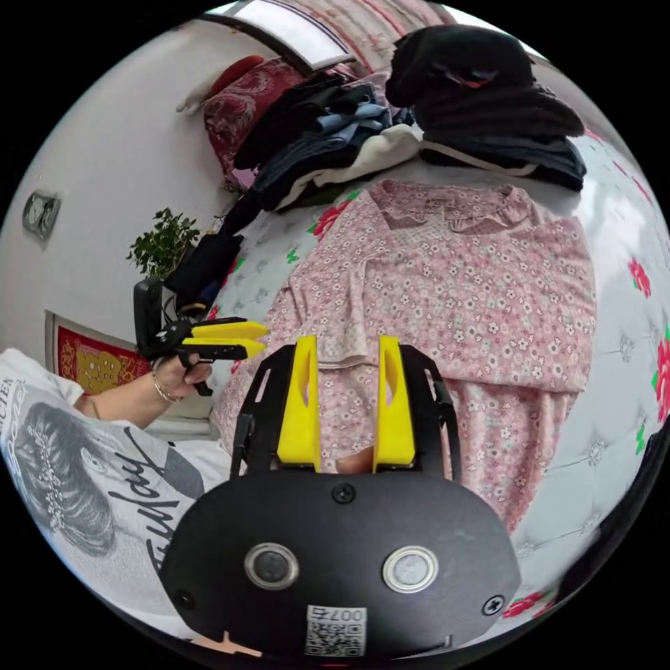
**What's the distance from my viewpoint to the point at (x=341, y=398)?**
The camera is 10.3 inches from the point at (x=341, y=398).

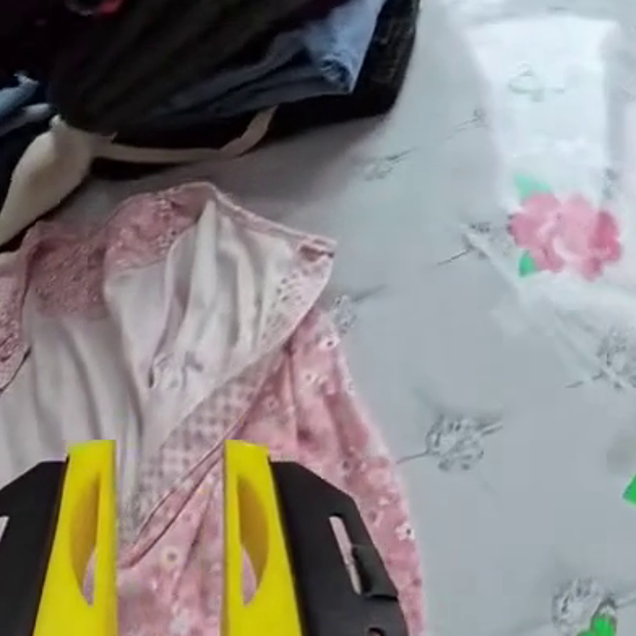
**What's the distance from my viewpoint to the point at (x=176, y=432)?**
The camera is 12.2 inches from the point at (x=176, y=432).

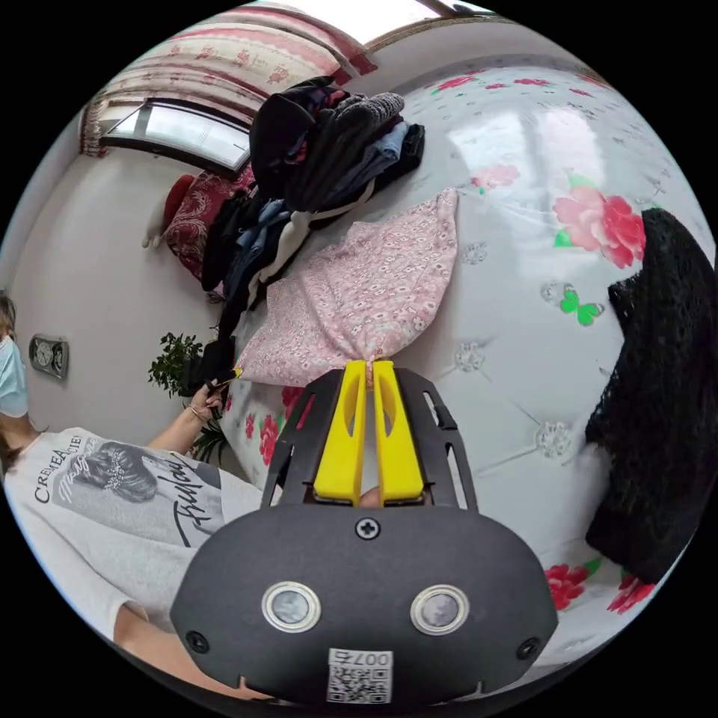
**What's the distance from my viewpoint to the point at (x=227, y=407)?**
The camera is 32.0 inches from the point at (x=227, y=407).

